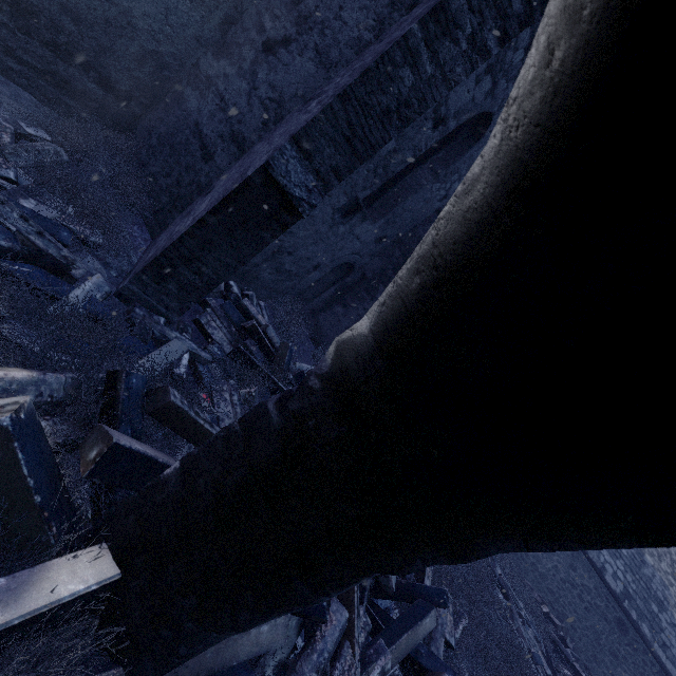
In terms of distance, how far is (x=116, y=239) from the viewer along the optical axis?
4047 millimetres

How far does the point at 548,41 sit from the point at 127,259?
14.5ft

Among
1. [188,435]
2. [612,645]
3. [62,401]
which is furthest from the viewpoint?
[612,645]

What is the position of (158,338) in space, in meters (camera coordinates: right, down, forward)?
(-1.88, 0.01, 3.55)

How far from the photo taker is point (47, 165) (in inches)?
126

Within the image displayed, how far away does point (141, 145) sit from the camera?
5191 millimetres

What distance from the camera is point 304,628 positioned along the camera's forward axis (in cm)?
290

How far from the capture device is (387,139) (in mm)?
3342

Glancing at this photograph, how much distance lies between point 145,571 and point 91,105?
5934 millimetres

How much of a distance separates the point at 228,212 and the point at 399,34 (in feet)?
7.43

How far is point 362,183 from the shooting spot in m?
5.54

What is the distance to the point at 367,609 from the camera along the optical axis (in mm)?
3797

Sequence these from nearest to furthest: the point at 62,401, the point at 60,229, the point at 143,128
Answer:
the point at 62,401
the point at 60,229
the point at 143,128

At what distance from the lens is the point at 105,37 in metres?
4.23

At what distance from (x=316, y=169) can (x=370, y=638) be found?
5.13 m

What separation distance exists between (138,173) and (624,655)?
20757 millimetres

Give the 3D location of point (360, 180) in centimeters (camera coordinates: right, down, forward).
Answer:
(37, -254, 544)

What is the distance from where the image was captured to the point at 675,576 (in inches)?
545

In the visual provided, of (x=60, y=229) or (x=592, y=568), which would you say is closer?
(x=60, y=229)

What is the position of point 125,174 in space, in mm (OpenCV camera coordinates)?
(-2851, -2186, 4527)

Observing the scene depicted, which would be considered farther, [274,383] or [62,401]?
[274,383]

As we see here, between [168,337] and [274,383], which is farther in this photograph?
[274,383]

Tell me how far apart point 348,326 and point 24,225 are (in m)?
6.15
